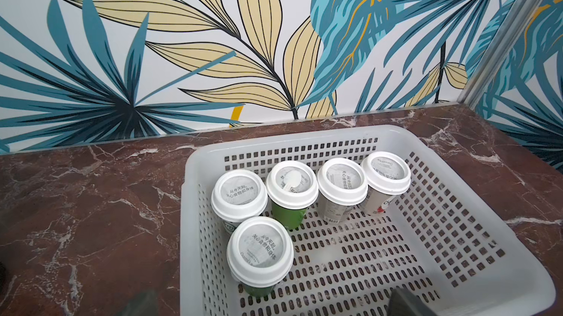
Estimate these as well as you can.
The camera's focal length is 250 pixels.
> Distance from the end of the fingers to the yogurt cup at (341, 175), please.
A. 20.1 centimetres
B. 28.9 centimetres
B.
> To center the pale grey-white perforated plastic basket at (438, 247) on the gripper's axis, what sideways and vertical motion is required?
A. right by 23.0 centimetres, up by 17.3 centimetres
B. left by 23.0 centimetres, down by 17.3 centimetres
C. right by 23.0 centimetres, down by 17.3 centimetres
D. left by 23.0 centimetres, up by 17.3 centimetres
C.
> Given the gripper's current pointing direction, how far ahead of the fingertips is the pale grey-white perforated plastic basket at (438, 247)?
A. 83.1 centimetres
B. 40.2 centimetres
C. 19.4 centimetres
C.
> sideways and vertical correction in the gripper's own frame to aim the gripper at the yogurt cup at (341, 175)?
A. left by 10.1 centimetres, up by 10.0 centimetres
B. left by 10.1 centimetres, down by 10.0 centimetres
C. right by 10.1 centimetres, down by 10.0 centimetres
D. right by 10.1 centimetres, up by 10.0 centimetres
C.
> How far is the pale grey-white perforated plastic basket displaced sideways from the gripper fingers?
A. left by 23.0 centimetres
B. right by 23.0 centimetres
B.
